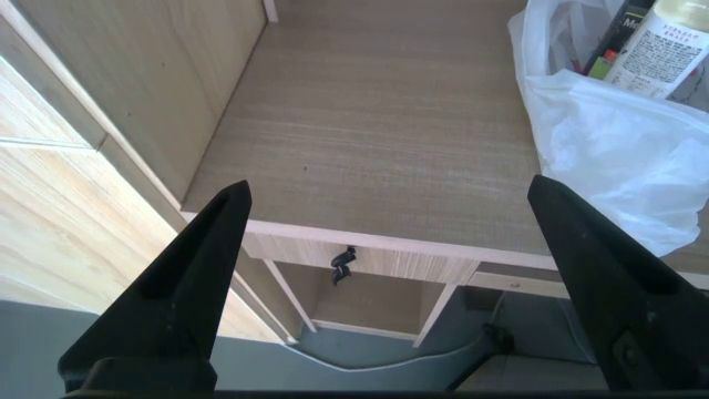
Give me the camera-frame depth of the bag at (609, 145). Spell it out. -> thirty-one centimetres
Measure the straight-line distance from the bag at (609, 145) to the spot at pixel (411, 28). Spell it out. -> thirty-four centimetres
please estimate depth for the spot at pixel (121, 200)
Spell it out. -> thirty-four centimetres
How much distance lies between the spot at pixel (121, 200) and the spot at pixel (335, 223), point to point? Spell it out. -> twenty-one centimetres
